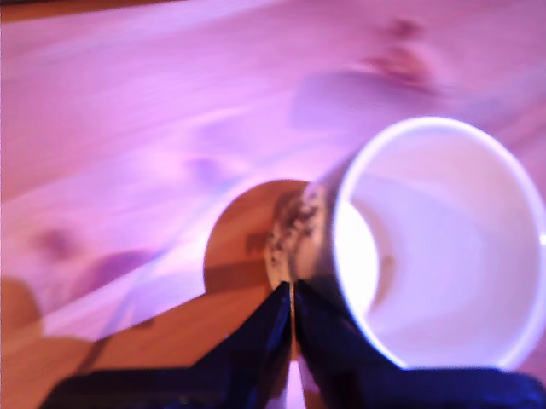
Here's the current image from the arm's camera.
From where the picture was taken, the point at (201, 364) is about 7.9 cm away.
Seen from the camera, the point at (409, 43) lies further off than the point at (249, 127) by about 4.7 cm.
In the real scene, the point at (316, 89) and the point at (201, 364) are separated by 16.9 cm, point to point.
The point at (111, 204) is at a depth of 16.5 cm.
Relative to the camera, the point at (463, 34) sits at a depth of 25.8 cm.
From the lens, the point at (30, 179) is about 15.6 cm away.
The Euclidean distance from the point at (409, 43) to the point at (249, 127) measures 12.3 cm.
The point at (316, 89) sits 21.1 cm from the camera.
